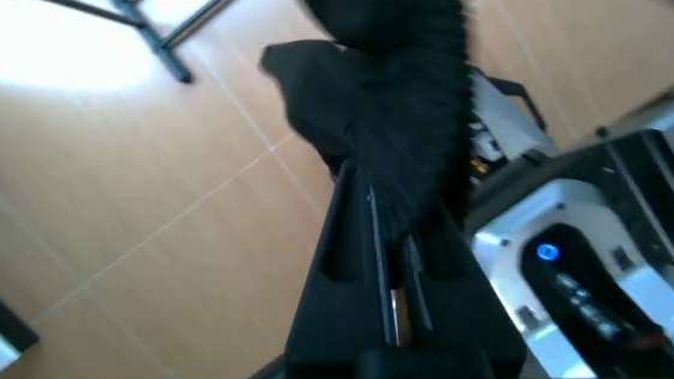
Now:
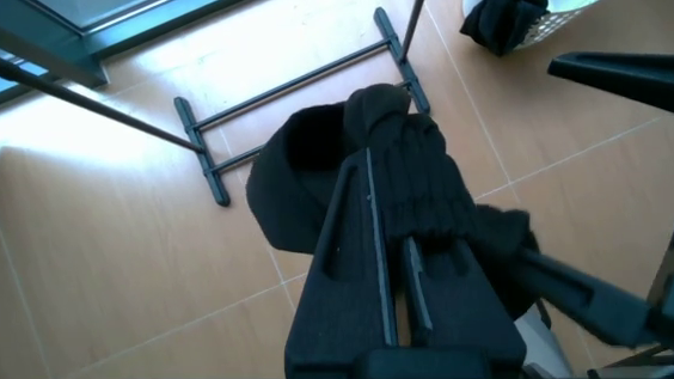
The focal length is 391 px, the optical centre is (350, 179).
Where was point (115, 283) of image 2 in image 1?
[104, 186]
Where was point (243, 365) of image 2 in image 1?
[254, 233]
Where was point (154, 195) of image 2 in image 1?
[108, 87]
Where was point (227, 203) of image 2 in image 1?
[189, 79]
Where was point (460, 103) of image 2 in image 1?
out of view
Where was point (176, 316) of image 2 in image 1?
[175, 203]
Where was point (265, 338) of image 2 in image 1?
[269, 205]
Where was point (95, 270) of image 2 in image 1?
[78, 178]
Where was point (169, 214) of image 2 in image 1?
[131, 104]
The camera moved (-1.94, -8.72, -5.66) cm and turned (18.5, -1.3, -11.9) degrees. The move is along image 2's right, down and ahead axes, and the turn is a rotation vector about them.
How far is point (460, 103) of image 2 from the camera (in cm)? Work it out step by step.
Match in image 1: out of view, so can't triangulate
Depth ≈ 132.0 cm
